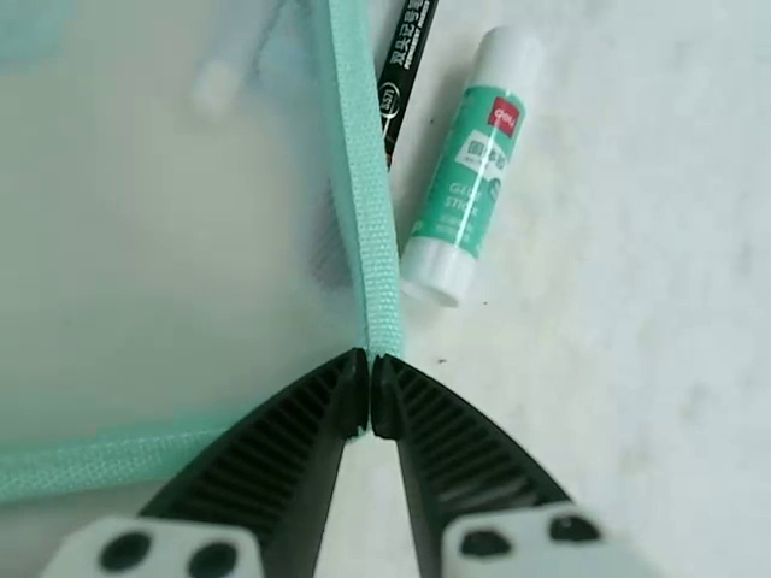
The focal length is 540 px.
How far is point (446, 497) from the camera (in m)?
0.085
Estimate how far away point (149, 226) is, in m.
0.151
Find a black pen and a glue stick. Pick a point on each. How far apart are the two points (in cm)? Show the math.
Black pen: pixel (406, 71), depth ≈ 16.6 cm
Glue stick: pixel (470, 169), depth ≈ 15.2 cm
Difference in the image plane ≈ 3.7 cm
Depth difference = 16.6 - 15.2 = 1.4 cm
Straight-line distance = √(difference in the image plane² + depth difference²) = √(3.7² + 1.4²) = 4.0 cm
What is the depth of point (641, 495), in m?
0.157
